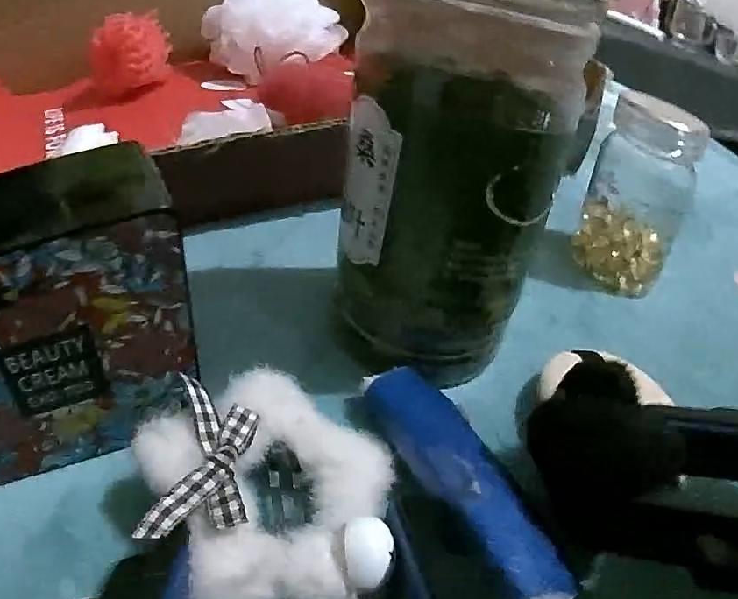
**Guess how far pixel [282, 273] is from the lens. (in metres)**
Maybe 0.191 metres.

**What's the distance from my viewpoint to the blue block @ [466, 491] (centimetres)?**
Roughly 11.3 centimetres from the viewpoint.

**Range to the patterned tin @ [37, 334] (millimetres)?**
Its depth is about 94 millimetres.

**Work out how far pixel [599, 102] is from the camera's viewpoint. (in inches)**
It's roughly 10.5 inches from the lens.

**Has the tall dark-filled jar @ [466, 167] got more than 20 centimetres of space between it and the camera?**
nope

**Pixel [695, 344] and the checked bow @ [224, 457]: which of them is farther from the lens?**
Pixel [695, 344] is farther.

